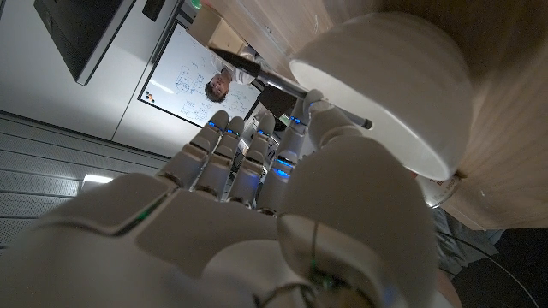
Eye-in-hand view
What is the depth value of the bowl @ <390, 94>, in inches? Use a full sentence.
The distance from the camera to the bowl @ <390, 94> is 3.6in.
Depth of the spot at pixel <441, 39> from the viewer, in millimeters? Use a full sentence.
From the lens, the spot at pixel <441, 39> is about 103mm away.
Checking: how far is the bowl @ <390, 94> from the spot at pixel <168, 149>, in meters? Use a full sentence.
Measured in 3D, the distance from the bowl @ <390, 94> to the spot at pixel <168, 149> is 2.867m.
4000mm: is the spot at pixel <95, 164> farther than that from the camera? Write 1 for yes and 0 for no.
0
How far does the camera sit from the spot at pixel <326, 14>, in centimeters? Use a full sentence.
The depth of the spot at pixel <326, 14> is 18.8cm.
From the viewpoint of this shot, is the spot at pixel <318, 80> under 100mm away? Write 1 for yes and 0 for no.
0
